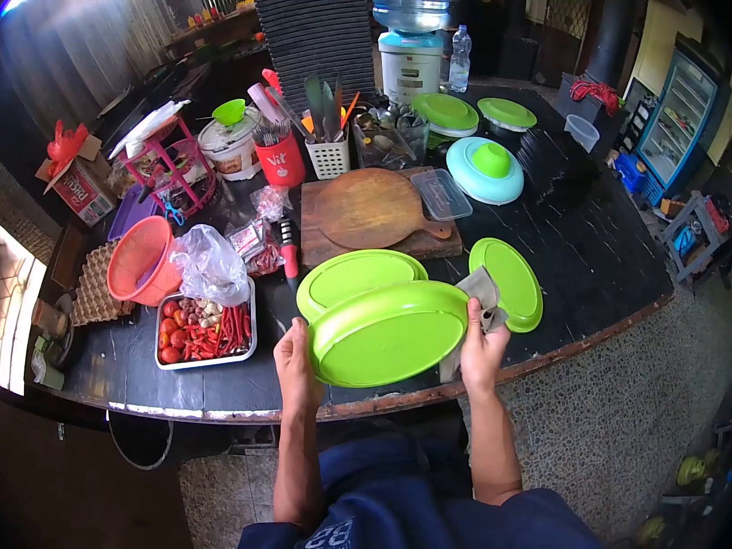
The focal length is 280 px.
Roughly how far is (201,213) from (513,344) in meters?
0.949

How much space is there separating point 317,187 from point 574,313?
0.747 metres

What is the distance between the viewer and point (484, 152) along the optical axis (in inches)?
25.84

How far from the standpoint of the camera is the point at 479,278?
0.346m

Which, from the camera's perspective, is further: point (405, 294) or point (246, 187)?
point (246, 187)

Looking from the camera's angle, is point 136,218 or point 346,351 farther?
point 136,218

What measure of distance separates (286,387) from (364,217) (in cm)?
44.0

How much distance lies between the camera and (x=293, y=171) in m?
0.742

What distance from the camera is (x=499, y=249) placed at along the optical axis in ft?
1.995

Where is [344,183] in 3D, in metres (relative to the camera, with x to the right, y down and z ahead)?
(-0.055, -0.237, 0.706)

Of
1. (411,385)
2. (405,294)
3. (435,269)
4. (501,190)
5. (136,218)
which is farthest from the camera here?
(136,218)

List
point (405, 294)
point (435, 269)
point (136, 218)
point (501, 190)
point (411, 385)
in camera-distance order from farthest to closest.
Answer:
1. point (136, 218)
2. point (501, 190)
3. point (435, 269)
4. point (411, 385)
5. point (405, 294)

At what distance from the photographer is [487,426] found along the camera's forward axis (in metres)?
0.334

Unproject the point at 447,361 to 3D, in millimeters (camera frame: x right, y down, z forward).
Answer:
(122, 129, 390)

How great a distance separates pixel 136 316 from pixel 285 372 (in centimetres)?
63.4

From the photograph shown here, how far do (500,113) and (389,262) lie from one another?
747 millimetres

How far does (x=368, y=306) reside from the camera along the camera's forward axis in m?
0.333

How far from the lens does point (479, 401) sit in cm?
33.6

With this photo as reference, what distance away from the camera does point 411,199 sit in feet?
2.198

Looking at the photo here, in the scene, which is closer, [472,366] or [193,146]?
[472,366]

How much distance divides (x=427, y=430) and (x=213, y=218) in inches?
32.53

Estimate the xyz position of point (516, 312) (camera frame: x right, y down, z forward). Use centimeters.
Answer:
(32.7, 8.2, 54.2)

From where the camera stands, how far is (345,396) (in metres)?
0.513
